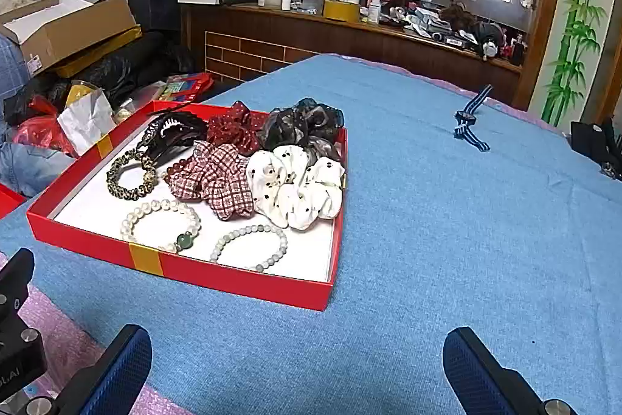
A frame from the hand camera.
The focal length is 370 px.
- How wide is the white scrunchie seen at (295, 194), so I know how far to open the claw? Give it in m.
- approx. 0.081 m
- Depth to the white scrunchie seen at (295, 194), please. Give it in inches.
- approx. 12.6 in
